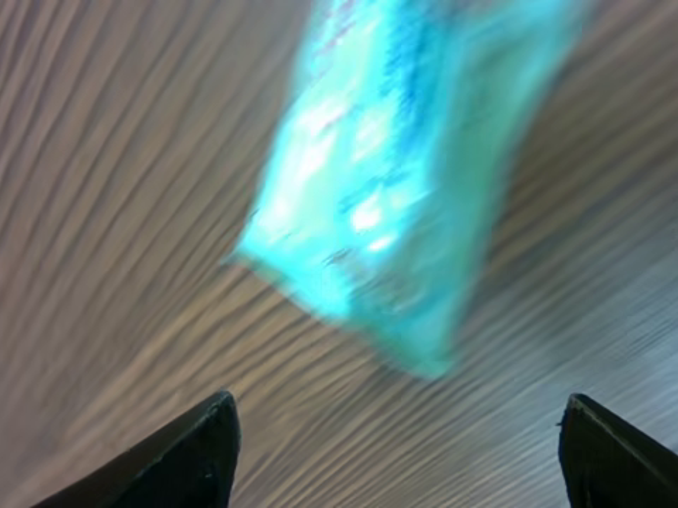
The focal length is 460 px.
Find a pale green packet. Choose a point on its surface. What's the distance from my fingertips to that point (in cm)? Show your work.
Where the fingertips would meet: at (396, 420), depth ~ 9.5 cm
Pale green packet: at (421, 78), depth ~ 14.7 cm
Ahead = object depth - fingertip depth = 14.7 - 9.5 = 5.2 cm
Right of the fingertips ~ 0.8 cm
Down from the fingertips ~ -9.1 cm
Distance = sqrt(ahead**2 + right**2 + down**2) = sqrt(5.2**2 + 0.8**2 + (-9.1)**2) = 10.5 cm
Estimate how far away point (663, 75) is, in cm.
13.5
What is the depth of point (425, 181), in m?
0.156
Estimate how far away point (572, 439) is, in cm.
9.0
